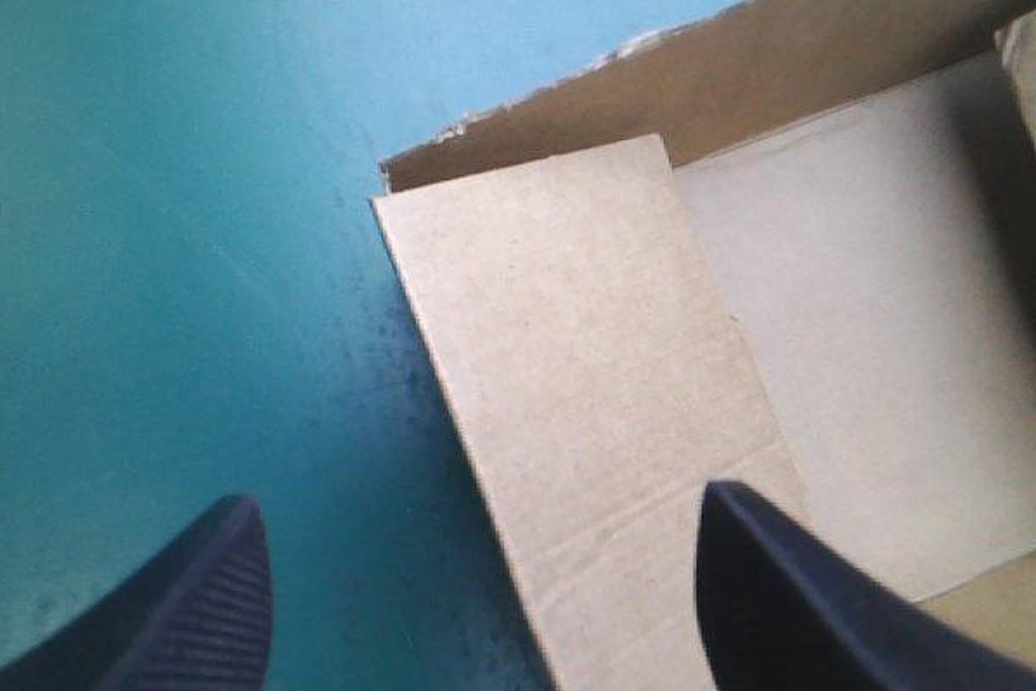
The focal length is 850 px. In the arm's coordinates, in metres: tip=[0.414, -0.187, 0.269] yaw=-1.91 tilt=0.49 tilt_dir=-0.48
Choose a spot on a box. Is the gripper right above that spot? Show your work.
Box: pixel (787, 309)
Going straight down, the gripper lands at: (441, 477)
Offset right in the picture ~ 0.129 m
Offset up in the picture ~ 0.058 m
Picture right, in the arm's axes = (cos(yaw), sin(yaw)) = (cos(-1.91), sin(-1.91)) = (-0.333, -0.943)
Picture up, in the arm's axes = (-sin(yaw), cos(yaw)) = (0.943, -0.333)
Move = offset right * picture right + offset up * picture up = 0.129 * (-0.333, -0.943) + 0.058 * (0.943, -0.333) = (0.012, -0.141) m
Target = tip + move = (0.414, -0.187) + (0.012, -0.141) = (0.426, -0.328) m
Length of the move = sqrt(0.012**2 + (-0.141)**2) = 0.142 m
Lined up (within 0.02 m)? 0.142 >= 0.02, so no
